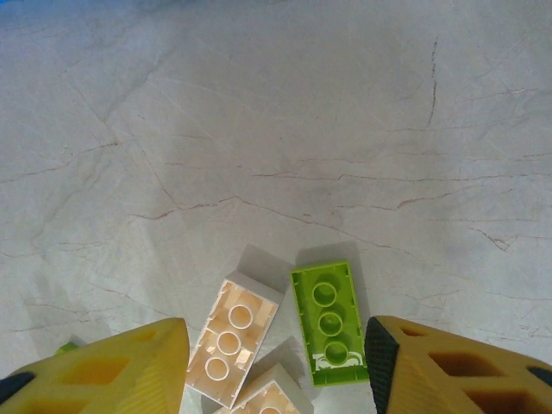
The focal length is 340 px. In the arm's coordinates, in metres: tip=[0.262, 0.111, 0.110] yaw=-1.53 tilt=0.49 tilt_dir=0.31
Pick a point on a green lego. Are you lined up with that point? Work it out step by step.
Green lego: pixel (329, 321)
Spot straight below the gripper: (300, 275)
Gap right in the image: about 0.015 m
Gap up in the image: about -0.025 m
Image right, in the arm's axes = (cos(yaw), sin(yaw)) = (cos(-1.53), sin(-1.53)) = (0.041, -0.999)
Image up, in the arm's axes = (-sin(yaw), cos(yaw)) = (0.999, 0.041)
Move = gap right * image right + gap up * image up = 0.015 * (0.041, -0.999) + (-0.025) * (0.999, 0.041) = (-0.024, -0.016) m
New position = tip + move = (0.262, 0.111) + (-0.024, -0.016) = (0.238, 0.095) m
Distance to move = sqrt((-0.024)^2 + (-0.016)^2) = 0.029 m
Lined up (within 0.02 m)? 0.029 >= 0.02, so no
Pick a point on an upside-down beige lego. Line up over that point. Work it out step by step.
Upside-down beige lego: pixel (231, 338)
Spot straight below the gripper: (300, 275)
Gap right in the image: about -0.036 m
Gap up in the image: about -0.033 m
Image right, in the arm's axes = (cos(yaw), sin(yaw)) = (cos(-1.53), sin(-1.53)) = (0.041, -0.999)
Image up, in the arm's axes = (-sin(yaw), cos(yaw)) = (0.999, 0.041)
Move = gap right * image right + gap up * image up = -0.036 * (0.041, -0.999) + (-0.033) * (0.999, 0.041) = (-0.034, 0.035) m
New position = tip + move = (0.262, 0.111) + (-0.034, 0.035) = (0.228, 0.146) m
Distance to move = sqrt((-0.034)^2 + 0.035^2) = 0.049 m
Lined up already (within 0.02 m)? 0.049 >= 0.02, so no
